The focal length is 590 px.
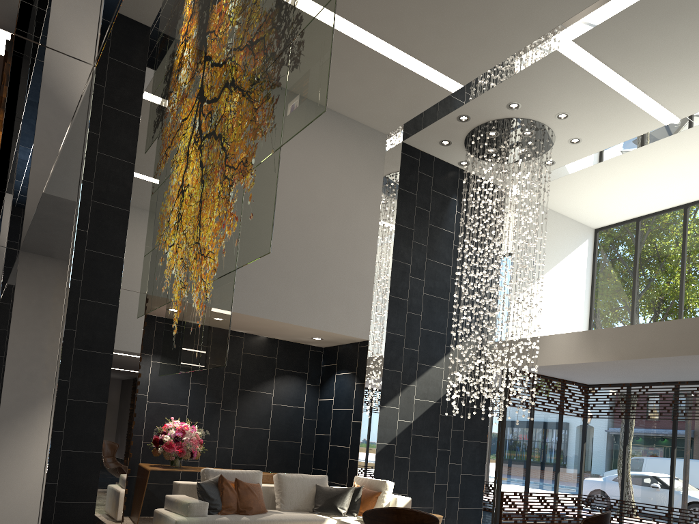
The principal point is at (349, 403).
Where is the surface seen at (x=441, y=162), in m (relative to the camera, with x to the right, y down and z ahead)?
(1.49, -3.88, 9.48)

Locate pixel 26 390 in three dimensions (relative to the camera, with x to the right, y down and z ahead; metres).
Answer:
(-1.31, -0.05, 2.38)

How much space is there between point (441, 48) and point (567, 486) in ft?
25.7

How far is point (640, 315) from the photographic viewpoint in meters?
10.8

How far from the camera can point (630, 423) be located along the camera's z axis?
35.1 ft

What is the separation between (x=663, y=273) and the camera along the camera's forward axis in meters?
10.5

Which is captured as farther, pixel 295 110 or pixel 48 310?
pixel 295 110

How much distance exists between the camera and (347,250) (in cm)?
845

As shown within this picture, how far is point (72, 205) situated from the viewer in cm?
248

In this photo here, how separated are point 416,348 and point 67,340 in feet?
16.3

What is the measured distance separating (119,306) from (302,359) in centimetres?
338

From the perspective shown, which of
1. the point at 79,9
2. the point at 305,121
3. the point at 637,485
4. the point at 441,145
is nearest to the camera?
the point at 79,9

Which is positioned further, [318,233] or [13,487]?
[318,233]

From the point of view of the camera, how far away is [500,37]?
658 centimetres

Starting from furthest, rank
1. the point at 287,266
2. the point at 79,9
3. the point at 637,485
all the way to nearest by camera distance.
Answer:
the point at 637,485
the point at 287,266
the point at 79,9

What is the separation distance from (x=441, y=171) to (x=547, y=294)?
312cm

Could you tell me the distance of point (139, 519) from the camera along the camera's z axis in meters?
7.85

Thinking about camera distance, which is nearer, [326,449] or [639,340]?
[639,340]

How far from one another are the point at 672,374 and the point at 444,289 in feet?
12.6

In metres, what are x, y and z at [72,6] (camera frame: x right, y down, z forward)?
(-1.03, -1.47, 2.18)

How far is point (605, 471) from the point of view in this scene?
11.0m

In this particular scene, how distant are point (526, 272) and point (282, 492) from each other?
4.69 m

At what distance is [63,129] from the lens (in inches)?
97.0
